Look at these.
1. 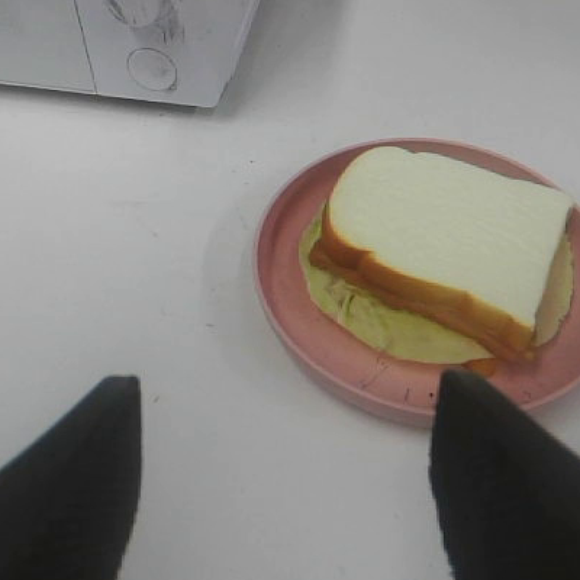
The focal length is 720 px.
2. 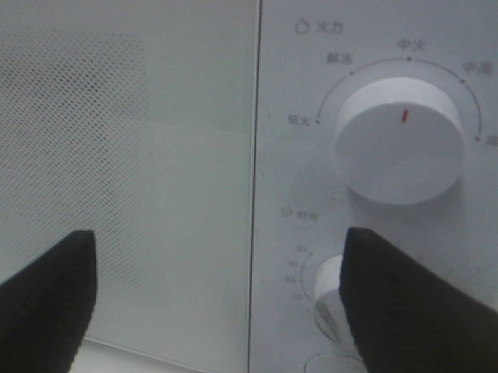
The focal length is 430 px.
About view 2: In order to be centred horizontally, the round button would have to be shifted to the left.
